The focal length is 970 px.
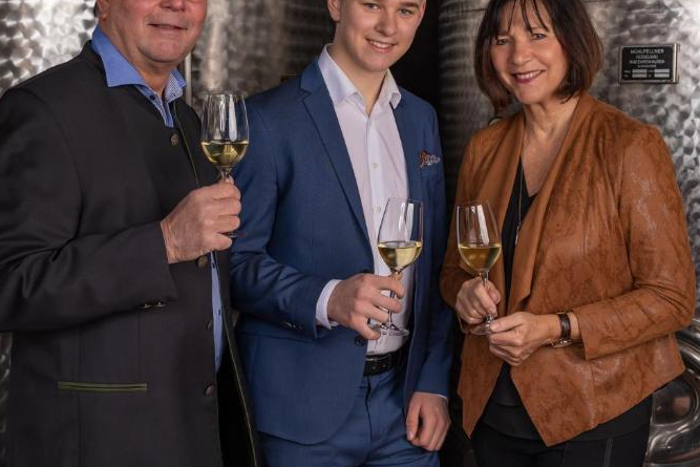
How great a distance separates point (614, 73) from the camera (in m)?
2.97

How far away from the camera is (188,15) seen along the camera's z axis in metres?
1.97

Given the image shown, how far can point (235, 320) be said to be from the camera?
11.4ft

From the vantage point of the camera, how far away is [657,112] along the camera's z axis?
2.94 m

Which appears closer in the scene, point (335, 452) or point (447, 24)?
point (335, 452)

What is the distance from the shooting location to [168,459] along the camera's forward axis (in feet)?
6.29

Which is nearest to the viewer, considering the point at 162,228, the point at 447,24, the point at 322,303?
the point at 162,228

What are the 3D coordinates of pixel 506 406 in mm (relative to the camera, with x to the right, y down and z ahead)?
(349, 386, 2173)

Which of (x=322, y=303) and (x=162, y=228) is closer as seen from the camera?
(x=162, y=228)

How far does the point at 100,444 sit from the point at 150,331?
0.76 feet

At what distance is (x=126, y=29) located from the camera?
1968 millimetres

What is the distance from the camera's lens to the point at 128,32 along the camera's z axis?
6.45 ft

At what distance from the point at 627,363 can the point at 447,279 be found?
18.5 inches

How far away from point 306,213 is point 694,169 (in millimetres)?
1333

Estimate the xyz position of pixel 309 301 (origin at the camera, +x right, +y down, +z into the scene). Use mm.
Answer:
(-90, 150, 2129)

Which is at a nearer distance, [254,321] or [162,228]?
[162,228]

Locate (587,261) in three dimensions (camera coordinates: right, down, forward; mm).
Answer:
(518, 62, 2115)

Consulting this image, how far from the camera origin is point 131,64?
199 cm

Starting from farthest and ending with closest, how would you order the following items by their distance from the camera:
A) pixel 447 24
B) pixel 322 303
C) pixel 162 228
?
1. pixel 447 24
2. pixel 322 303
3. pixel 162 228

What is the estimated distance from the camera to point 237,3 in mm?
3500

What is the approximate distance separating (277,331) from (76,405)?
1.87 ft

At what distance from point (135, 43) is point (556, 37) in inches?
36.8

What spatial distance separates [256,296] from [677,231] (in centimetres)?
94
